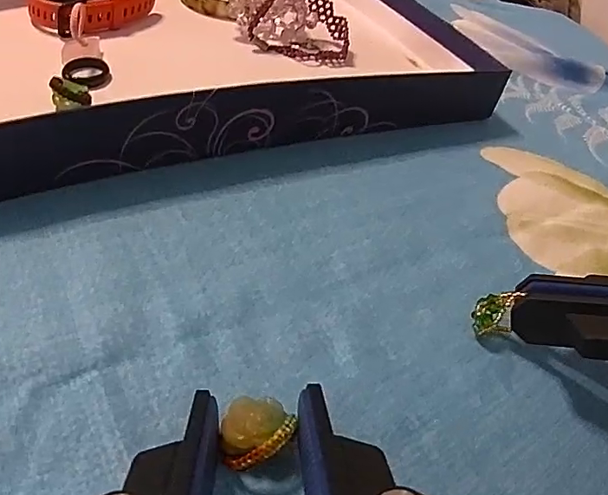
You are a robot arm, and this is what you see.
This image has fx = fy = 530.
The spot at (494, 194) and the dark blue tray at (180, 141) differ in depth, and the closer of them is the dark blue tray at (180, 141).
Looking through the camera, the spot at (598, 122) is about 34 centimeters away.
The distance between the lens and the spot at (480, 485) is 13 centimeters.
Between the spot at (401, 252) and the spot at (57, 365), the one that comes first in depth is the spot at (57, 365).
